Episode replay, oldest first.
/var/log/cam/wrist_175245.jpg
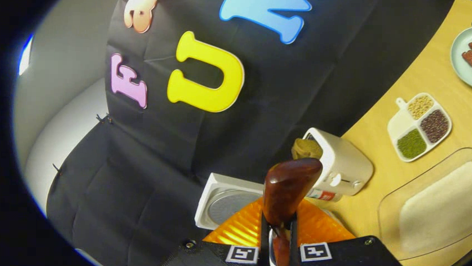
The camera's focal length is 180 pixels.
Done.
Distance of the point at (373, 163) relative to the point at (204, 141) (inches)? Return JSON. {"answer_in": 26.9}
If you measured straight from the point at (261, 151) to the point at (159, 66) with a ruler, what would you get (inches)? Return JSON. {"answer_in": 23.7}
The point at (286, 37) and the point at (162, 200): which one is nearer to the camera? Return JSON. {"answer": "point at (286, 37)"}
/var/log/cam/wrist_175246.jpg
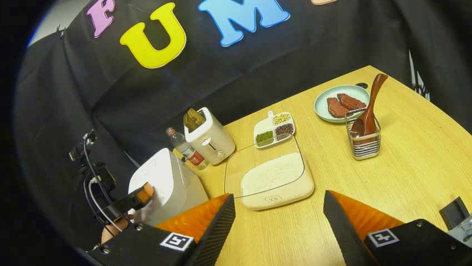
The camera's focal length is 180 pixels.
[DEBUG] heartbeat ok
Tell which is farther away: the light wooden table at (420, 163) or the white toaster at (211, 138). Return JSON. {"answer": "white toaster"}
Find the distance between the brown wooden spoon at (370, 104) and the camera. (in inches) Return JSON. {"answer_in": 12.1}
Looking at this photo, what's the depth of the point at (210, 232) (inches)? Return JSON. {"answer_in": 3.8}
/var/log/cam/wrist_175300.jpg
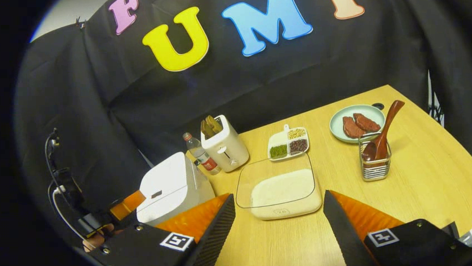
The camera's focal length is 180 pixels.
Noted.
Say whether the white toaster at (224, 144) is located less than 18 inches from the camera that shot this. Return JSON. {"answer": false}
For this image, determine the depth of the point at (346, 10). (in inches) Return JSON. {"answer_in": 19.3}
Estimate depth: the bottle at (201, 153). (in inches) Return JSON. {"answer_in": 26.1}
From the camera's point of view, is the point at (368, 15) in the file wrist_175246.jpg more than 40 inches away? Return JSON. {"answer": false}
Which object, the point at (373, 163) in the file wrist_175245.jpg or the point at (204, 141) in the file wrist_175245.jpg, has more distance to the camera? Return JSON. {"answer": "point at (204, 141) in the file wrist_175245.jpg"}
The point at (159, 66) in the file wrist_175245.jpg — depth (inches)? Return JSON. {"answer_in": 25.2}
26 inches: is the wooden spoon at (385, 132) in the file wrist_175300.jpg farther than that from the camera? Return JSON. {"answer": false}
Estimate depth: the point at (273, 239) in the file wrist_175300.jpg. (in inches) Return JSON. {"answer_in": 14.5}
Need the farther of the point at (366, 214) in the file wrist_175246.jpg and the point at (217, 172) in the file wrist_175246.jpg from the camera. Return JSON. {"answer": "point at (217, 172) in the file wrist_175246.jpg"}
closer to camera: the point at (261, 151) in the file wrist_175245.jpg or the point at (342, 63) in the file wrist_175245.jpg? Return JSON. {"answer": "point at (342, 63) in the file wrist_175245.jpg"}
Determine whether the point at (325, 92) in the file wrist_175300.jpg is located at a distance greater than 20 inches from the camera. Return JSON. {"answer": true}
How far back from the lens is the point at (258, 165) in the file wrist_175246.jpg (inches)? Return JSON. {"answer_in": 21.7}
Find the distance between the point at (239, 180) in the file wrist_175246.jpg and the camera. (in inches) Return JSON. {"answer_in": 21.6}
